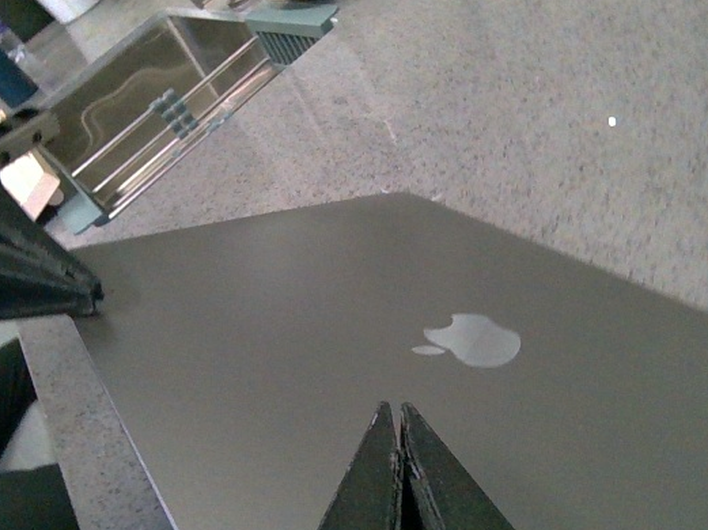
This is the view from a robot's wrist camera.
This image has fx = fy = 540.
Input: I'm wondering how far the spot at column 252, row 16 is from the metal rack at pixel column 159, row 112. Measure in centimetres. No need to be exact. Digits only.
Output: 18
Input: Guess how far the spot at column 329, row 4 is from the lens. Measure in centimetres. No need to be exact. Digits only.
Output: 66
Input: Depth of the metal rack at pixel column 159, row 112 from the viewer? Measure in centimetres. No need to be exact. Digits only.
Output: 73
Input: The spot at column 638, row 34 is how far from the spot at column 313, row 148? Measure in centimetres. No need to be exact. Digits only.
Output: 25
